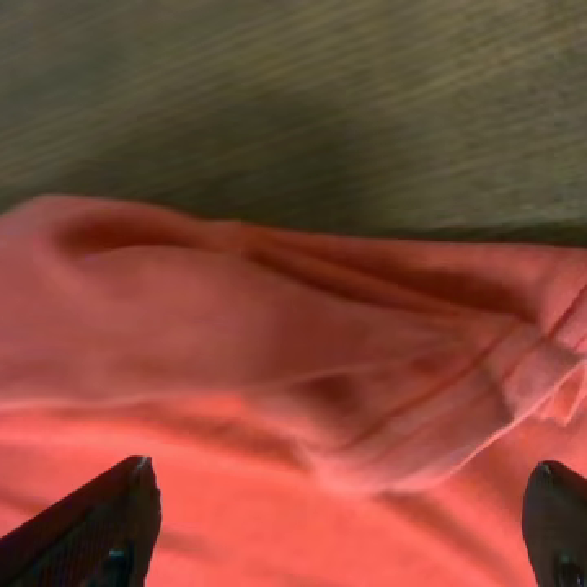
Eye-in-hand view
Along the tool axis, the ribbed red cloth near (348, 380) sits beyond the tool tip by 4.3 centimetres.
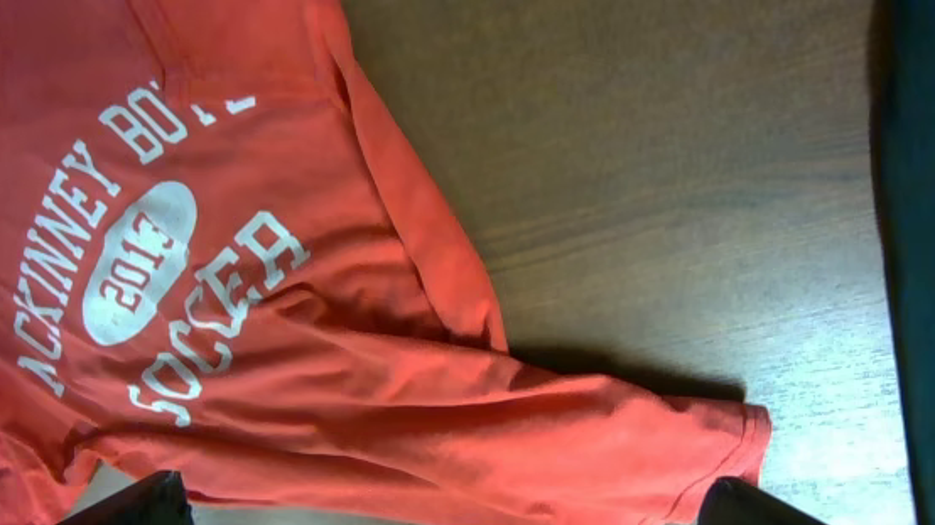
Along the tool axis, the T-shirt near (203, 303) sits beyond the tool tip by 27.4 centimetres.
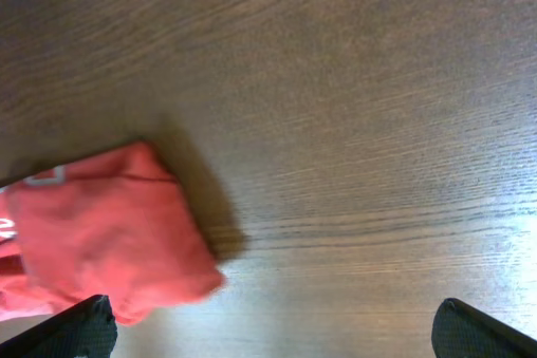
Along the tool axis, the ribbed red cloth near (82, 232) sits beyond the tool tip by 16.4 centimetres.
